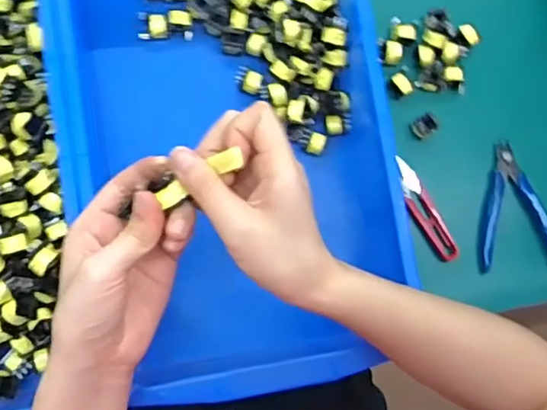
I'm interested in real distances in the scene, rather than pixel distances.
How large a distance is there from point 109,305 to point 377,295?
0.17m

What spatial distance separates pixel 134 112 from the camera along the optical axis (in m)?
0.52

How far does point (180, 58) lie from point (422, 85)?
0.21 meters

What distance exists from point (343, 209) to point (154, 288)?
0.22 metres

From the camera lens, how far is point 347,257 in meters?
0.54

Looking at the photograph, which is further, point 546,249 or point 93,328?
point 546,249

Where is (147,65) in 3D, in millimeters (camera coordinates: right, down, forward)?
(-107, -118, 520)

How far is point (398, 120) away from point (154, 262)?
0.27 meters

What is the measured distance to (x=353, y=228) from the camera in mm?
527

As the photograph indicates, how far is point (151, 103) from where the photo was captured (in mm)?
522

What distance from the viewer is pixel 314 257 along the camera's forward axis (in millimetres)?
348

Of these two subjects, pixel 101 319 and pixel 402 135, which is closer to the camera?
pixel 101 319

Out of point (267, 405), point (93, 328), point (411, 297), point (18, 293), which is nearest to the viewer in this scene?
point (93, 328)

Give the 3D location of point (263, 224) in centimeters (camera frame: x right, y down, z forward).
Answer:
(-0.5, 1.1, 33.2)

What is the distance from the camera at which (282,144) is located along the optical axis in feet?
1.09

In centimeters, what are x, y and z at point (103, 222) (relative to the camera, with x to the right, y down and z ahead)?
(-10.2, 1.0, 36.2)

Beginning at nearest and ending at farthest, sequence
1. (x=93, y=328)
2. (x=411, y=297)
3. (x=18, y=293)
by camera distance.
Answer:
(x=93, y=328) < (x=411, y=297) < (x=18, y=293)

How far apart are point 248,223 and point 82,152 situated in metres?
0.16

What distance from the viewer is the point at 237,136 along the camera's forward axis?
1.095 ft

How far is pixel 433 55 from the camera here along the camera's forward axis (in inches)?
21.01

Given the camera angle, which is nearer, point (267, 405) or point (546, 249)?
point (546, 249)

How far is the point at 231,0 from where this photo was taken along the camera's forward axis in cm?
51.7

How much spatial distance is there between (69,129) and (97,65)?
0.10 meters
